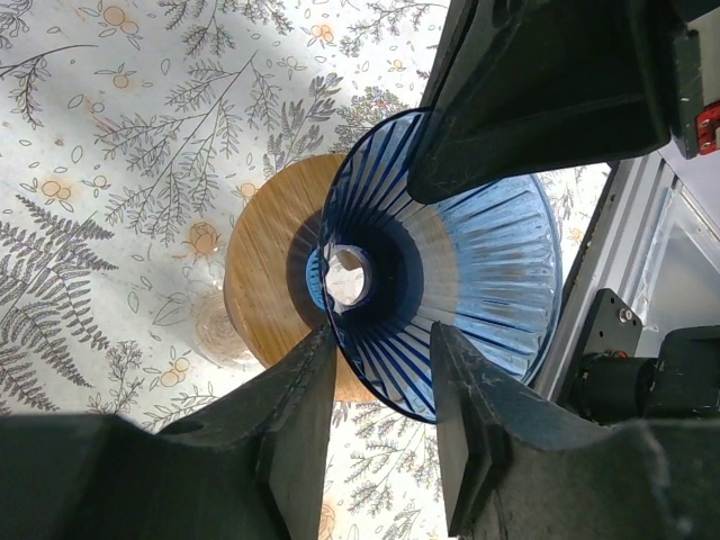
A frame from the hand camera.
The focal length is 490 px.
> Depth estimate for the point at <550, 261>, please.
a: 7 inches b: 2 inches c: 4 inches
a
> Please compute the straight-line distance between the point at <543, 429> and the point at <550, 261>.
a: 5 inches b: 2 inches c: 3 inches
a
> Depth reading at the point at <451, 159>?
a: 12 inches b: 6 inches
b
